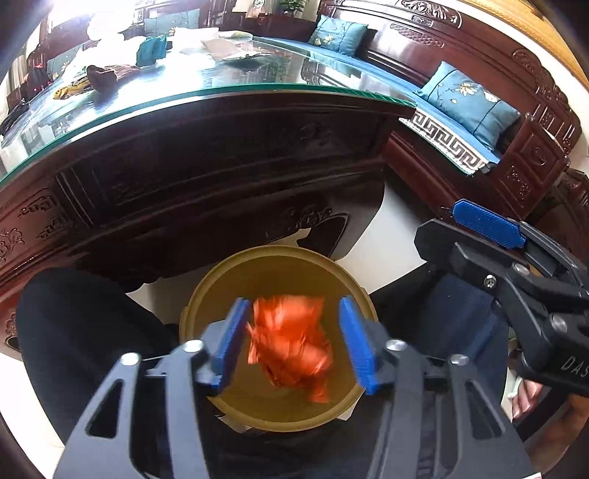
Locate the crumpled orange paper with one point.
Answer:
(291, 343)

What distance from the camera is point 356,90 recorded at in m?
0.23

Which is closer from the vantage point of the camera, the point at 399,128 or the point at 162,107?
the point at 162,107

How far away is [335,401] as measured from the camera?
278 millimetres

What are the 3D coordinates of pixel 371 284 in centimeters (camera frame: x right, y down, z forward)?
(23.3, 11.6, 65.8)

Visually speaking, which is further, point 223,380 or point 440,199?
point 440,199

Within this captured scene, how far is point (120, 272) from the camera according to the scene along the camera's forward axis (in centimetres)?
24.8

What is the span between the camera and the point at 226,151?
22.7 centimetres

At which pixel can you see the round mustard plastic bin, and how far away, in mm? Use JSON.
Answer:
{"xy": [221, 280], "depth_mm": 333}

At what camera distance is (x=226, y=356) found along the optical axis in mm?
75

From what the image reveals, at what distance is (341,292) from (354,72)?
16.09 inches

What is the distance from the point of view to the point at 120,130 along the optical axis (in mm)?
128

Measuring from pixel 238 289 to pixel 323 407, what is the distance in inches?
9.73

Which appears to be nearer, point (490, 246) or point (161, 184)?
point (490, 246)

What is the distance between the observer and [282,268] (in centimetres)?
40.3

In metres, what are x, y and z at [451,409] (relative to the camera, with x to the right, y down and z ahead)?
(0.048, 0.050, 0.043)

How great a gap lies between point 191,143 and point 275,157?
115 mm

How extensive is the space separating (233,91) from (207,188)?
12.5 cm

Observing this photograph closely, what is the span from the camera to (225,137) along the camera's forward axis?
21.0 cm
